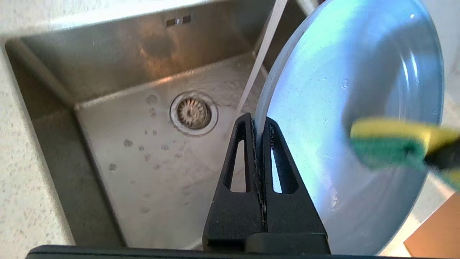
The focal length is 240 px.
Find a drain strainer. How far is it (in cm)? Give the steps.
Pixel: (194, 114)
Edge pixels: (170, 112), (217, 112)
Size in pixels = 217 − 170 = 47 px
True size ≈ 11.8 cm
Distance from the camera = focal length × true size / size in pixels = 240 × 11.8 / 47 = 60.3 cm
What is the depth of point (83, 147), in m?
0.470
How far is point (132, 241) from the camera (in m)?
0.452
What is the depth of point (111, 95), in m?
0.541
